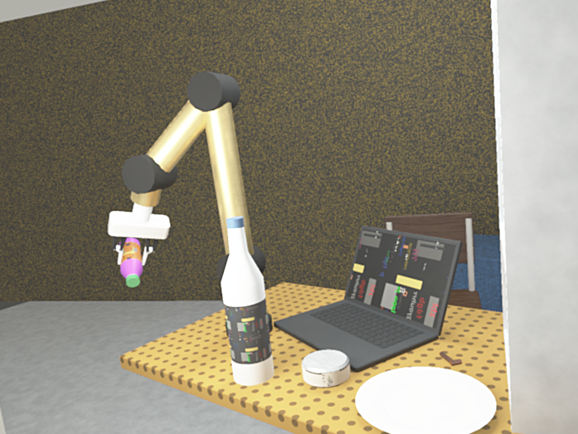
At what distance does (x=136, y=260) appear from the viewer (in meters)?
1.218

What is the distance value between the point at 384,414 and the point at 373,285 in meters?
0.465

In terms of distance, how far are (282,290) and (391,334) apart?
47.5cm

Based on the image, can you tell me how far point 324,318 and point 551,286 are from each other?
0.596 meters

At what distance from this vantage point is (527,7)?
1.953ft

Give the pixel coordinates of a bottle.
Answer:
(131, 262)

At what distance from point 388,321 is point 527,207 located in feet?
1.748

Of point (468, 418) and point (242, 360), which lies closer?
point (468, 418)

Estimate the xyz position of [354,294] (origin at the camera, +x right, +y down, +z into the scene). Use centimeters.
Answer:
(16.3, 19.2, 125.1)

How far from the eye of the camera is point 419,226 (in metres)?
2.498

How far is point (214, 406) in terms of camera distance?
2.550 metres

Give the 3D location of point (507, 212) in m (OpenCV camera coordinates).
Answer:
(0.281, -0.006, 0.646)

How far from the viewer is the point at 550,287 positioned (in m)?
0.645

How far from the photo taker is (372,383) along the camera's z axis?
2.769ft

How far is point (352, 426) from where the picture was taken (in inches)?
29.67

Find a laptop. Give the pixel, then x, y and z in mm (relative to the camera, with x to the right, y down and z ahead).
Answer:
[384, 299], at (220, 191, 1160)

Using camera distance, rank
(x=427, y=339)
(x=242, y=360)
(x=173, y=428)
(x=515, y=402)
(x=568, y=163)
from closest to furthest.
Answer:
(x=568, y=163)
(x=515, y=402)
(x=242, y=360)
(x=427, y=339)
(x=173, y=428)

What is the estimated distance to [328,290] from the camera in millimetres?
1399

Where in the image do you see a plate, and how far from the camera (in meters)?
[425, 402], 0.786 meters
